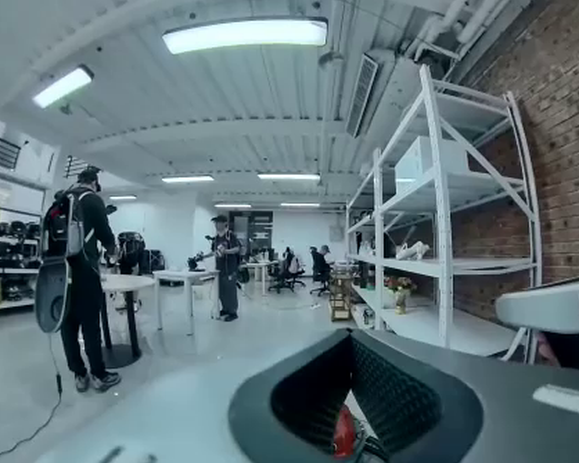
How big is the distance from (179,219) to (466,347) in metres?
6.270

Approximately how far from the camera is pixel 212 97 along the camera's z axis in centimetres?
238.9

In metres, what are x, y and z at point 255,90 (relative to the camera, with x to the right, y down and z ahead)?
(-0.476, -1.644, 2.260)

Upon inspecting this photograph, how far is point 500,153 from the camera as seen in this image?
0.848m

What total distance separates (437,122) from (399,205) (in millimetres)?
728

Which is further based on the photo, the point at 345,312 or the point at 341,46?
the point at 345,312

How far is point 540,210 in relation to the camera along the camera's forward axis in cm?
56.3

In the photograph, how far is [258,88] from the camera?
2.210 m

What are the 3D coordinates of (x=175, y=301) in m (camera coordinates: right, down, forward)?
(-2.369, 1.391, 4.134)

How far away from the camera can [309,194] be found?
17.902 ft

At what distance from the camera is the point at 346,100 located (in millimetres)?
2286

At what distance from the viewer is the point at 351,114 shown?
218.9 centimetres

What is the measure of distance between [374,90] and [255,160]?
116.58 inches

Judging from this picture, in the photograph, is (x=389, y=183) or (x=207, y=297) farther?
(x=207, y=297)

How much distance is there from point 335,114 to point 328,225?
342.2 cm

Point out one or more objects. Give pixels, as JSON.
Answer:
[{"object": "vacuum", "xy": [341, 433]}]

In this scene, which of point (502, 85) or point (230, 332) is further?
point (230, 332)

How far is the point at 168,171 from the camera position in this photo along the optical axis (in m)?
4.692
